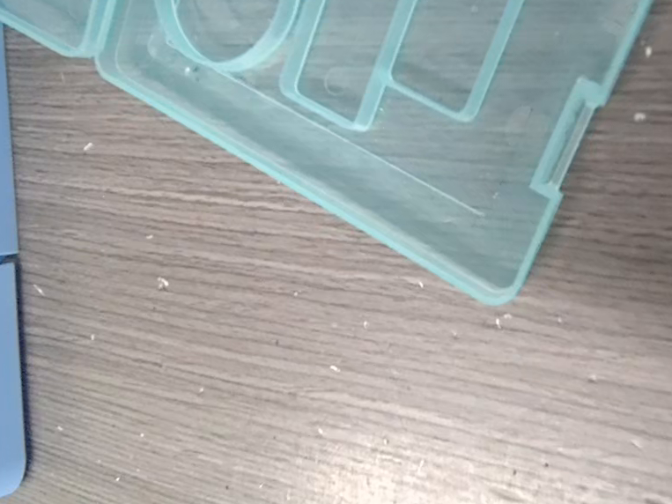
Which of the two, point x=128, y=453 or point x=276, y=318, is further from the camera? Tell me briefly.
That would be point x=128, y=453.

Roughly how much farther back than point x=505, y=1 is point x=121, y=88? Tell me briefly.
7.6 cm, approximately.

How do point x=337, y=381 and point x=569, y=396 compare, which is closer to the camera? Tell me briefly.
Point x=569, y=396 is nearer.

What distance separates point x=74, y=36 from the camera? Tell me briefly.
It's about 22.4 cm away.

